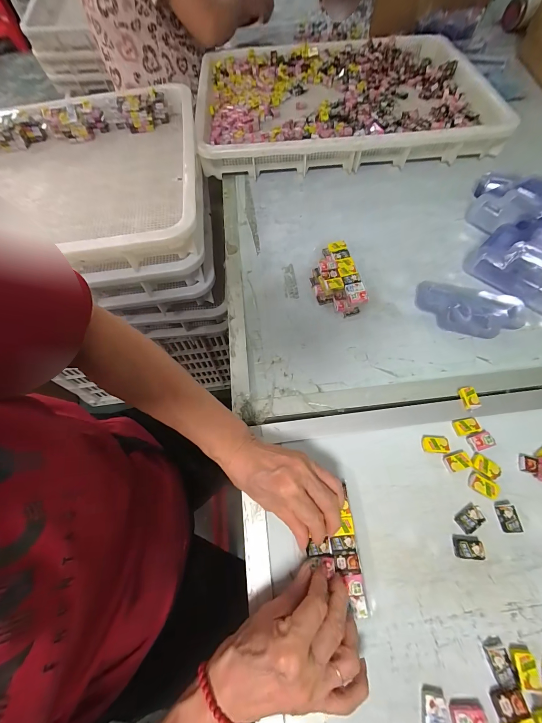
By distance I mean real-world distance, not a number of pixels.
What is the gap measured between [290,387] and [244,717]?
29.2 cm

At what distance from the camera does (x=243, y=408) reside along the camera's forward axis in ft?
1.219

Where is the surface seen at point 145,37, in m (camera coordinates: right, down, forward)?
(-0.308, -0.797, 0.714)

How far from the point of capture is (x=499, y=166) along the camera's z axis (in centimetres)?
57.8

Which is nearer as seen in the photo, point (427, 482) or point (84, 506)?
point (84, 506)

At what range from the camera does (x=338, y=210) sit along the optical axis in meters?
0.555

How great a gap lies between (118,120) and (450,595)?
3.190ft

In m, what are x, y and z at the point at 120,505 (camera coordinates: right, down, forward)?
(-0.140, 0.133, 0.268)

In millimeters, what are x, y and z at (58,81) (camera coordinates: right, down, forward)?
(-773, -1018, 1054)

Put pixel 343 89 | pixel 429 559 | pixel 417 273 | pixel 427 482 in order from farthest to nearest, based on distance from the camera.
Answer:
pixel 343 89
pixel 417 273
pixel 427 482
pixel 429 559

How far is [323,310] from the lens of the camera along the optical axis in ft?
1.446

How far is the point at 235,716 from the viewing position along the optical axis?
0.216 meters

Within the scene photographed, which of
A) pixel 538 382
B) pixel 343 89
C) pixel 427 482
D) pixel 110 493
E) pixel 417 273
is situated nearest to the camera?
pixel 110 493

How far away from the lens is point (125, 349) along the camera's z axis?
0.937 feet

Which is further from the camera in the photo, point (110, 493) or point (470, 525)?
point (470, 525)

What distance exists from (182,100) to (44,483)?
0.778m

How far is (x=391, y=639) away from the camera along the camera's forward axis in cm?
27.0

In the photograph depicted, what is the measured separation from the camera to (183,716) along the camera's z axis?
214 millimetres

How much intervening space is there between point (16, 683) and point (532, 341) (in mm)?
599

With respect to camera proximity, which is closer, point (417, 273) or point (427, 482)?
point (427, 482)

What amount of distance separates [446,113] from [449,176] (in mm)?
166

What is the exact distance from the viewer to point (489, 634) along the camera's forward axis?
0.881ft

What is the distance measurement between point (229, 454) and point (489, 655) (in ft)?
0.965
